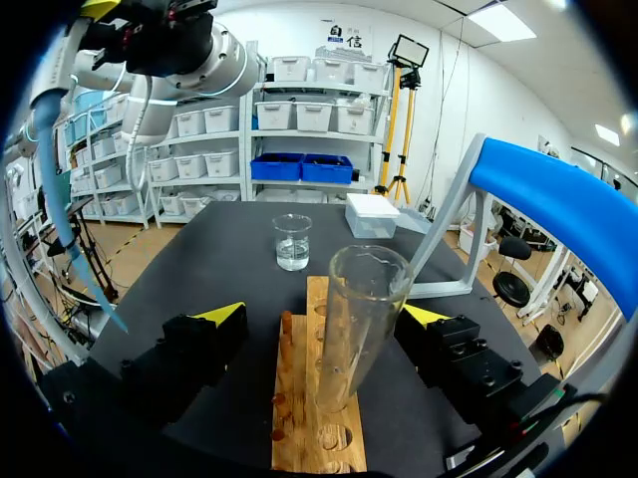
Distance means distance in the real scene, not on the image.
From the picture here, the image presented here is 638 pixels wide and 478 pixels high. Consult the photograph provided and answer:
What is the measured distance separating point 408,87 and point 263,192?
68.64 inches

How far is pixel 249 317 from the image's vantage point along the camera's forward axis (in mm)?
265

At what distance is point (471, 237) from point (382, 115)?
1.541 metres

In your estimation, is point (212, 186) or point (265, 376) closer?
point (265, 376)

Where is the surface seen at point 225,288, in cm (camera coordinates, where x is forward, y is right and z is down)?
(30.7, -15.9, 9.0)

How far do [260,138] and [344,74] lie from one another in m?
1.063

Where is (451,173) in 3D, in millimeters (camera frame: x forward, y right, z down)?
(2273, 1640, -761)

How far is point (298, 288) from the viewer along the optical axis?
327 mm

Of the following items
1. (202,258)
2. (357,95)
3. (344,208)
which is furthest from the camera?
(357,95)

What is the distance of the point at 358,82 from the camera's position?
1.364 meters

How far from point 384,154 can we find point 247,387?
168.4 cm

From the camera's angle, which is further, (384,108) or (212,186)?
(212,186)

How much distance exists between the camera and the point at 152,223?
6.398ft

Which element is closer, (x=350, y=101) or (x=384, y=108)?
(x=350, y=101)

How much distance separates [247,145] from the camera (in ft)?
5.140

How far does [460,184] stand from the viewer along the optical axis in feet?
0.740

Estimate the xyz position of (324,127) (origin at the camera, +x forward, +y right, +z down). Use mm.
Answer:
(1482, 7, -810)

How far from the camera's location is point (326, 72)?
1327 mm

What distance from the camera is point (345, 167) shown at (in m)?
1.626

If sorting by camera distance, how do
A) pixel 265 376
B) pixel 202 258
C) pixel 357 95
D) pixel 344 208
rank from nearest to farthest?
pixel 265 376
pixel 202 258
pixel 344 208
pixel 357 95

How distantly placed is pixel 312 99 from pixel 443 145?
161.8 centimetres

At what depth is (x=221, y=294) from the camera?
0.294 metres

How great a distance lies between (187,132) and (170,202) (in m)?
0.769
